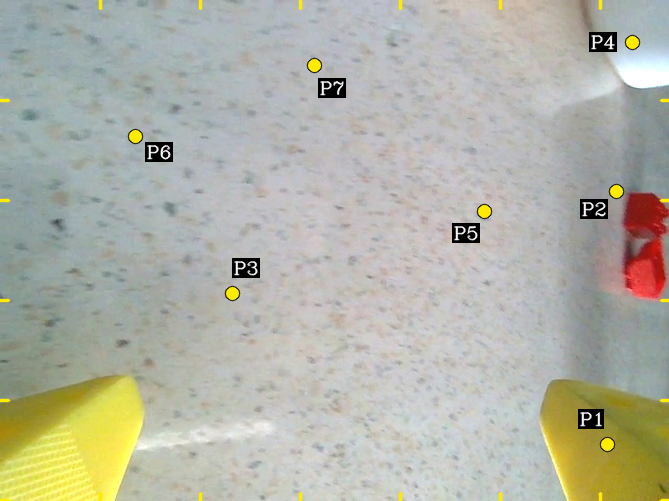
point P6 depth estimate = 11 cm
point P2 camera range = 35 cm
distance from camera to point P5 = 22 cm
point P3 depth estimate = 13 cm
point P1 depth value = 7 cm
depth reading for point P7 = 15 cm
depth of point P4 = 28 cm
